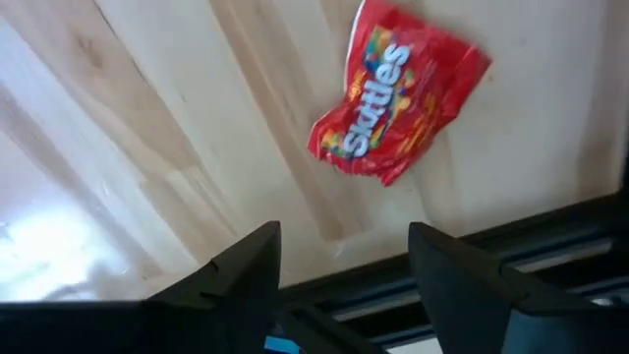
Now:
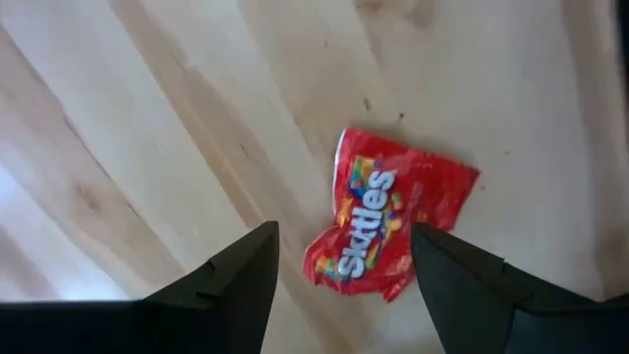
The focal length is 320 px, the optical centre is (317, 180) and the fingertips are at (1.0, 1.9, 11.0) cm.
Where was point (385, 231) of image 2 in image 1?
[393, 109]
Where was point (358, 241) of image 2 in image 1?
[365, 119]
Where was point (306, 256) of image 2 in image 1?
[312, 131]
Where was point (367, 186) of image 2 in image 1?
[381, 59]
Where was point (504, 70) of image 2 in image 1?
out of view
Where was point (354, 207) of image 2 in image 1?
[366, 81]
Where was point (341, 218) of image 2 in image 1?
[353, 91]
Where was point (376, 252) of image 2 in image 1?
[382, 131]
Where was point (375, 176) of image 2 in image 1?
[391, 50]
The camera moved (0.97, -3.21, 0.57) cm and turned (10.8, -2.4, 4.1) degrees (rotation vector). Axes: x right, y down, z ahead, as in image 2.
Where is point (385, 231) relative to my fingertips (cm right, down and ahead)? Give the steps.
In image 1: (393, 109)
Lens distortion: small
Without the rotation = (393, 109) rotated by (-10.8, 2.4, -4.1) degrees = (402, 164)
Parallax in y = 164 - 231 = -67 px
Pixels from centre = 164 - 180 = -16 px
Depth = (focal length · move down - pixels from centre · move ahead) / parallax = (320 · (-3.21) - (-16) · 0.57) / (-67) = (-1027.2 - (-9.12)) / (-67) = -1018.08 / (-67) = 15.2 cm
Right of the camera = (x - centre x) · depth / focal length = (385 - 317) · 15.2 / 320 = 3.2 cm
Down from the camera = (y - centre y) · depth / focal length = (231 - 180) · 15.2 / 320 = 2.4 cm
Offset = (right, down, depth) - fingertips = (3.2, 2.4, 15.2) - (1.0, 1.9, 11.0) = (2.2, 0.5, 4.2) cm
Would closing now pinch that exact spot? no
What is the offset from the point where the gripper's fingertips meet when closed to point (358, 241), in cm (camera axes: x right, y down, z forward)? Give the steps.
In image 1: (365, 119)
Lens distortion: small
Without the rotation = (365, 119) rotated by (-10.8, 2.4, -4.1) degrees = (375, 176)
Parallax in y = 176 - 241 = -65 px
Pixels from centre = 176 - 180 = -4 px
Depth = (focal length · move down - pixels from centre · move ahead) / parallax = (320 · (-3.21) - (-4) · 0.57) / (-65) = (-1027.2 - (-2.28)) / (-65) = -1024.92 / (-65) = 15.8 cm
Right of the camera = (x - centre x) · depth / focal length = (358 - 317) · 15.8 / 320 = 2.0 cm
Down from the camera = (y - centre y) · depth / focal length = (241 - 180) · 15.8 / 320 = 3.0 cm
Offset = (right, down, depth) - fingertips = (2.0, 3.0, 15.8) - (1.0, 1.9, 11.0) = (1.0, 1.1, 4.8) cm
Would closing now pinch that exact spot? no
